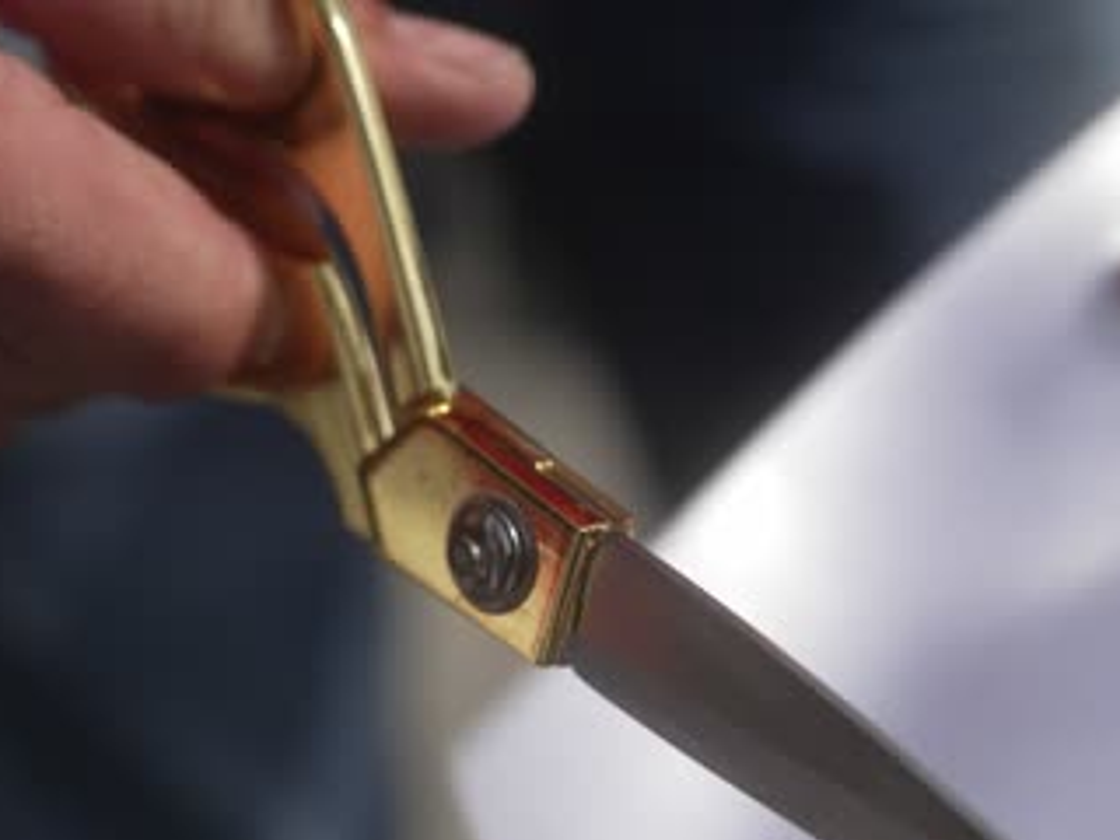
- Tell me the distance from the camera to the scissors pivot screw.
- About 32.2 centimetres
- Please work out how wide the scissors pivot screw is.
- About 1.1 centimetres
